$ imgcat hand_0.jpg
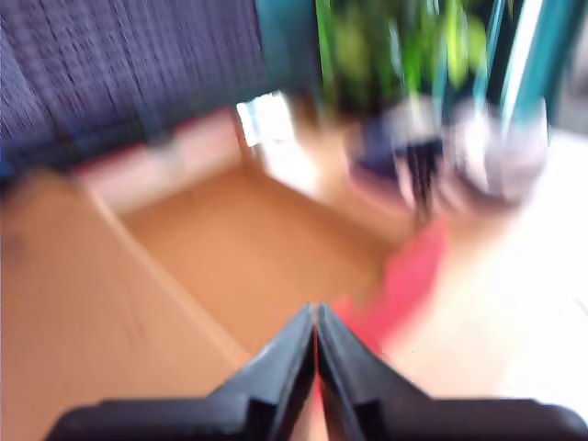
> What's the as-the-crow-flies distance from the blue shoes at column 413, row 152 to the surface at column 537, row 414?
It comes to 59.4 centimeters.
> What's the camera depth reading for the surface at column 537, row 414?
Looks like 5.4 centimeters.
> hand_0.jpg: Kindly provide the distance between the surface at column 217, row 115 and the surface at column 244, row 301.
roughly 26.6 centimeters
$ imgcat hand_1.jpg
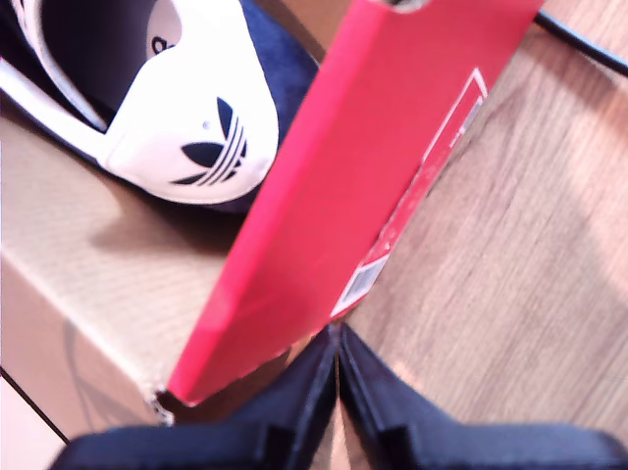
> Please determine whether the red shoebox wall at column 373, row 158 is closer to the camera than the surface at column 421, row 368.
Yes.
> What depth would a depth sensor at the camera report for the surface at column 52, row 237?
It's about 11.4 centimeters away.
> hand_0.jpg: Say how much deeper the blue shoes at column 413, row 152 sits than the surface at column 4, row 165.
by 17.7 centimeters
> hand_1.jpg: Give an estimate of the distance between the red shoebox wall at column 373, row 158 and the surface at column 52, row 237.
It comes to 8.4 centimeters.
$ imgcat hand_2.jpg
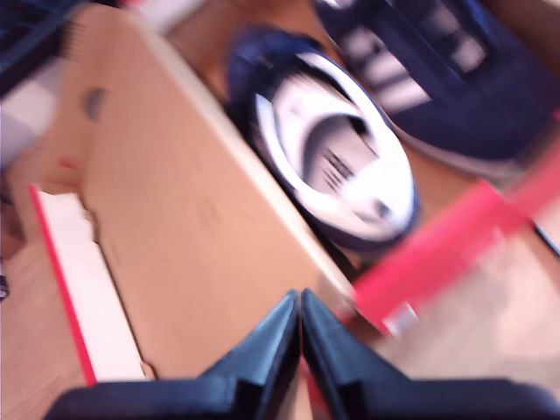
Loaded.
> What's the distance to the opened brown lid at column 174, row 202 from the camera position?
Roughly 29.1 centimeters.
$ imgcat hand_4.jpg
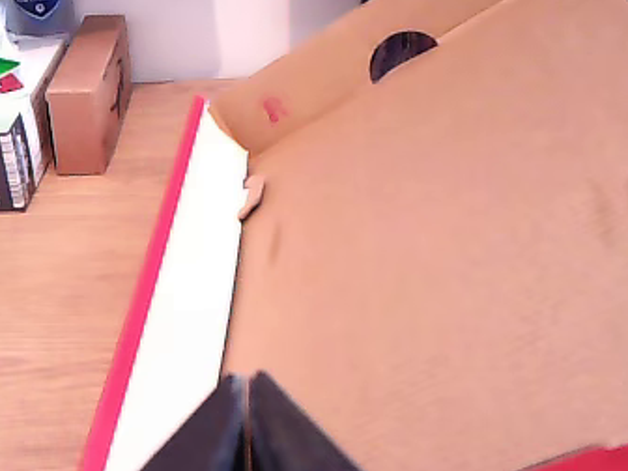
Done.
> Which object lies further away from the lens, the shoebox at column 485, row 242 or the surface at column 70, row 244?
The surface at column 70, row 244.
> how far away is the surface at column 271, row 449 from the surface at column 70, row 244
It comes to 34.4 centimeters.
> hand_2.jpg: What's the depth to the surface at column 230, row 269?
About 24.3 centimeters.
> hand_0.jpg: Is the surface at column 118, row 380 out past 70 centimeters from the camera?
No.
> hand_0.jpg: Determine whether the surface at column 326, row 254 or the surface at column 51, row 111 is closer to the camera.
The surface at column 51, row 111 is closest.
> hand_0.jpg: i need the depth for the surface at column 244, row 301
It's about 48.4 centimeters away.
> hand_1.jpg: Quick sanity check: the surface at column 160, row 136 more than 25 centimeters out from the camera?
No.
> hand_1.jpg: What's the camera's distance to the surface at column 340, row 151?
The depth is 8.1 centimeters.
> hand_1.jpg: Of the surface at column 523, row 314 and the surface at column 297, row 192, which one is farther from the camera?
I think the surface at column 523, row 314.
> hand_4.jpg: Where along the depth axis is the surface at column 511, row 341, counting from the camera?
24.9 centimeters or so.
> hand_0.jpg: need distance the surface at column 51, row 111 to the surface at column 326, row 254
roughly 35.5 centimeters
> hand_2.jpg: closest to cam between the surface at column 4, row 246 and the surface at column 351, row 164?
Pretty sure it's the surface at column 351, row 164.
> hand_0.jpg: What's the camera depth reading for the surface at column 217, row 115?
57.9 centimeters.
